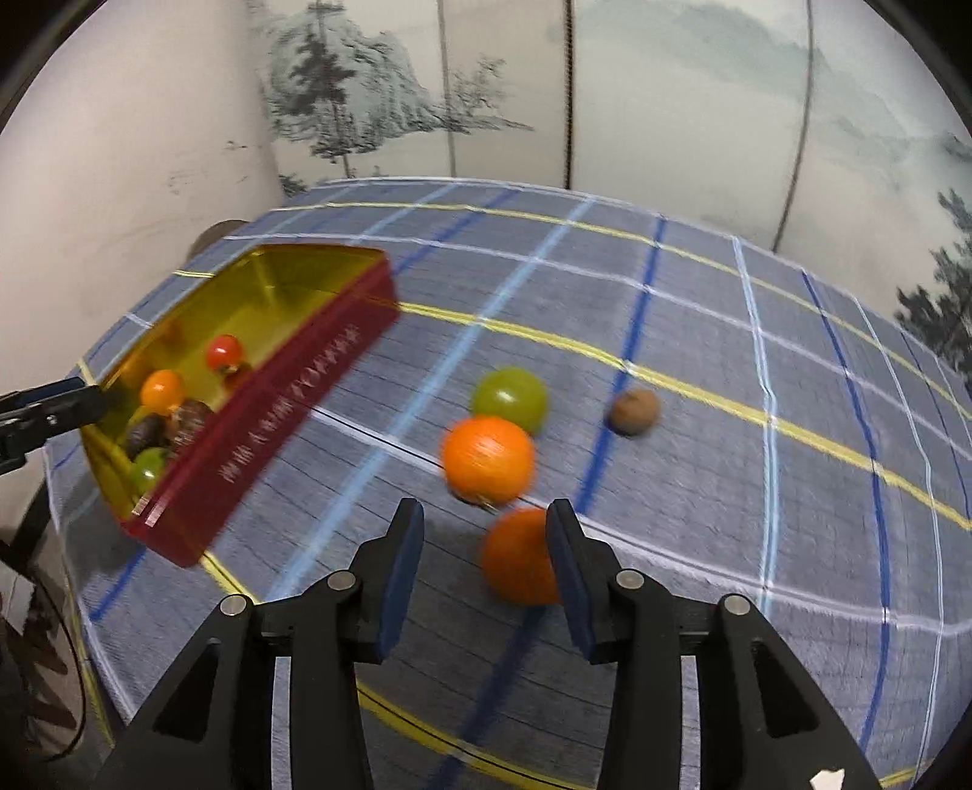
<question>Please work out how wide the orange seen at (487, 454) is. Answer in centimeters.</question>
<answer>3.6 centimeters.</answer>
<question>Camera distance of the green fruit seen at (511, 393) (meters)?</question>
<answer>0.166 meters.</answer>
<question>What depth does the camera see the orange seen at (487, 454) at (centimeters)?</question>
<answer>14.2 centimeters.</answer>
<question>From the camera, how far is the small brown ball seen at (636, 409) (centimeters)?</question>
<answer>17.3 centimeters.</answer>
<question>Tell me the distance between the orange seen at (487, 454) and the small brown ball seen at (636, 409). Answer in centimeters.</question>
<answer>8.2 centimeters.</answer>
